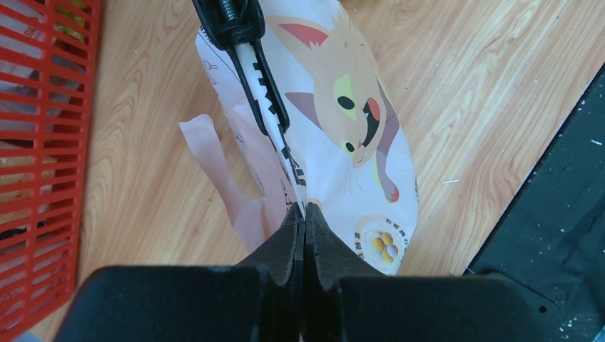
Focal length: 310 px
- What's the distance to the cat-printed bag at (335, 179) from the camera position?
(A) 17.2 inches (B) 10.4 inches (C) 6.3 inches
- C
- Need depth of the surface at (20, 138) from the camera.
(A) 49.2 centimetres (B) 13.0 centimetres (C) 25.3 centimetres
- C
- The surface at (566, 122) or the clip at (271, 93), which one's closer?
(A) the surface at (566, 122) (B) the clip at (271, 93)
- B
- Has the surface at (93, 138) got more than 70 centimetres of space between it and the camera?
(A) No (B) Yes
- A
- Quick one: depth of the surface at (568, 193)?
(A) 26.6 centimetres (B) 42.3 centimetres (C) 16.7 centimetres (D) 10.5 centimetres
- A
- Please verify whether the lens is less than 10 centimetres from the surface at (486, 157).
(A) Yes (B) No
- B
